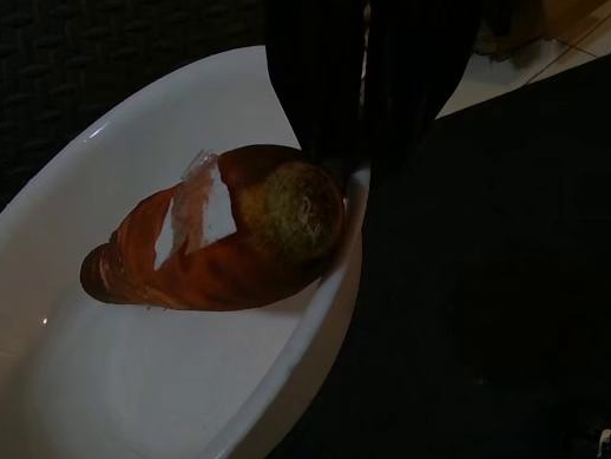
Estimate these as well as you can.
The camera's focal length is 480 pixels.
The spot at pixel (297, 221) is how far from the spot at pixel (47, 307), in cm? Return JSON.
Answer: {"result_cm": 15.1}
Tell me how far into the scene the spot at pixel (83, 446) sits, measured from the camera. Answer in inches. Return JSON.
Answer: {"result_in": 6.0}
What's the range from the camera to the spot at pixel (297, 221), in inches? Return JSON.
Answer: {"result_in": 3.3}
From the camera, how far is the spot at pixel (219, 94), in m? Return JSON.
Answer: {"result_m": 0.171}
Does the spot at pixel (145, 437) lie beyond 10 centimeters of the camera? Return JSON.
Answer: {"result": true}
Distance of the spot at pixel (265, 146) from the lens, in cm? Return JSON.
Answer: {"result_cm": 9.3}
